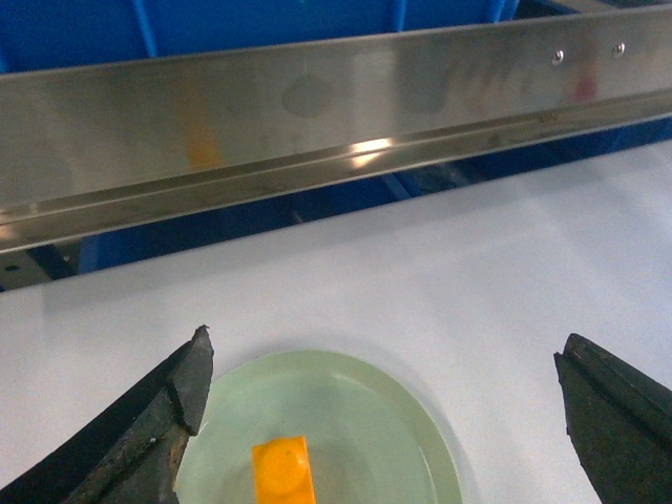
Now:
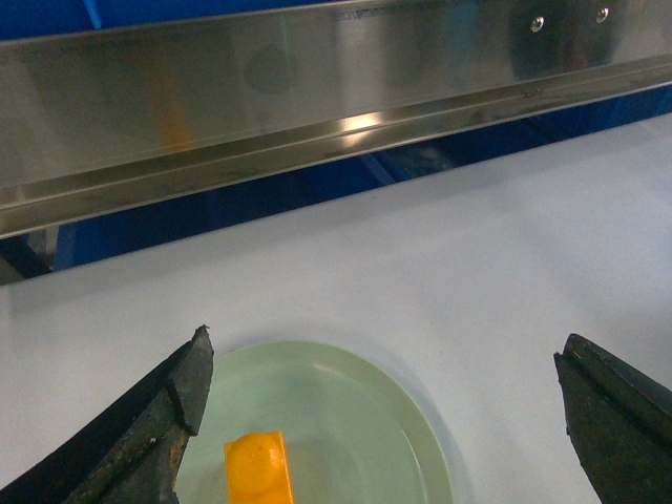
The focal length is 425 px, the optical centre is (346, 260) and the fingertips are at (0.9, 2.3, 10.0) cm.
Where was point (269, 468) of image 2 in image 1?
[296, 471]
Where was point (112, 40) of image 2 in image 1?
[146, 69]
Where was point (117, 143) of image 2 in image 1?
[142, 162]
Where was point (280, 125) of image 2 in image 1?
[311, 146]
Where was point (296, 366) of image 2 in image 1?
[315, 375]
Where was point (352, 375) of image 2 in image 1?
[367, 384]
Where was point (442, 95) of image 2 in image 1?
[461, 121]
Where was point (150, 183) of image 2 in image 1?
[174, 197]
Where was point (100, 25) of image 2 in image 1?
[155, 53]
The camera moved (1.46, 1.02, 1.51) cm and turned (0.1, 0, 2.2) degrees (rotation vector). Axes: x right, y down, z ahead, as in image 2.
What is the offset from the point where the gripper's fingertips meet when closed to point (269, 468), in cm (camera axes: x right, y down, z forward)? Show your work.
Match in image 1: (296, 471)
Lens distortion: small
Corrected for the turn = (296, 471) rotated by (-0.1, 0, -2.2) degrees = (304, 474)
Disparity in x = 304 - 269 = 35 px
Pixels from centre = 304 - 346 = -42 px
Depth = (focal length * move right - pixels from centre * move ahead) / disparity = (425 * 1.46 - (-42) * 1.51) / 35 = (620.5 - (-63.42)) / 35 = 683.92 / 35 = 19.5 cm
Right of the camera = (x - centre x) * depth / focal length = (269 - 346) * 19.5 / 425 = -3.5 cm
Down from the camera = (y - centre y) * depth / focal length = (468 - 260) * 19.5 / 425 = 9.5 cm
From the fingertips = (right, down, depth) - fingertips = (-3.5, 9.5, 19.5) - (0.9, 2.3, 10.0) = (-4.4, 7.2, 9.5) cm
Between the fingers? no
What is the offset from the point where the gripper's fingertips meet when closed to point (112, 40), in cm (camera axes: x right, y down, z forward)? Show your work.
Match in image 1: (146, 69)
Lens distortion: small
Corrected for the turn = (146, 69) rotated by (-0.1, 0, -2.2) degrees = (139, 78)
Disparity in y = 78 - 40 = 38 px
Pixels from centre = 78 - 260 = -182 px
Depth = (focal length * move down - pixels from centre * move ahead) / disparity = (425 * 1.02 - (-182) * 1.51) / 38 = (433.5 - (-274.82)) / 38 = 708.32 / 38 = 18.6 cm
Right of the camera = (x - centre x) * depth / focal length = (112 - 346) * 18.6 / 425 = -10.2 cm
Down from the camera = (y - centre y) * depth / focal length = (40 - 260) * 18.6 / 425 = -9.6 cm
From the fingertips = (right, down, depth) - fingertips = (-10.2, -9.6, 18.6) - (0.9, 2.3, 10.0) = (-11.1, -11.9, 8.6) cm
Between the fingers? no
